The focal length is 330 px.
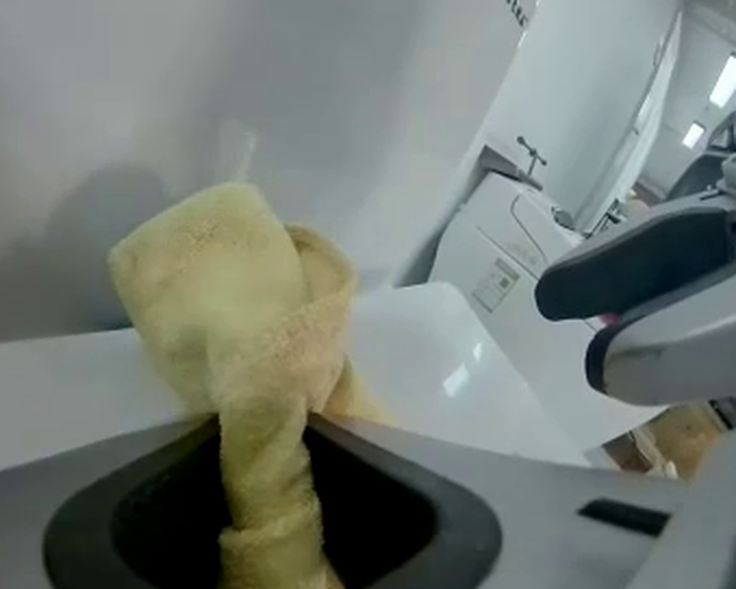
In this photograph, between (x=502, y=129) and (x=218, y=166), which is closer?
(x=218, y=166)

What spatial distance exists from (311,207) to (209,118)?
85 mm

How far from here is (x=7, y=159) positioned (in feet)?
0.211

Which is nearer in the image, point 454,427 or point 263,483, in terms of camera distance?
point 263,483

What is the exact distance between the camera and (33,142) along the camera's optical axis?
0.068m

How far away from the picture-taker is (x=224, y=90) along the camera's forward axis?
108mm

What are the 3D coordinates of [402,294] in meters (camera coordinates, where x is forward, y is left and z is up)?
(0.253, -0.026, 0.000)

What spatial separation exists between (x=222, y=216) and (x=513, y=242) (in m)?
0.714

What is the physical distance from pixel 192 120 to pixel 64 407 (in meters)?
0.122

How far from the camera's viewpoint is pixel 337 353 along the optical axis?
4.07 inches

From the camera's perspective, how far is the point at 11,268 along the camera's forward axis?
0.087 m

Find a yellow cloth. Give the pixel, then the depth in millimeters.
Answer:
[237,351], 82 millimeters

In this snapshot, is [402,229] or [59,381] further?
[402,229]

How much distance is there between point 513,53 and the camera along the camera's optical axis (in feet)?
0.738

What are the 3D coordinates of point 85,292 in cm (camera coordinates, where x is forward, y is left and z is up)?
(12.2, 13.6, -0.2)

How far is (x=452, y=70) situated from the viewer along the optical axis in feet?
0.622

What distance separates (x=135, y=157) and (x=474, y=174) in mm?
835

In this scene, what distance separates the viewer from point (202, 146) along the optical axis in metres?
0.118
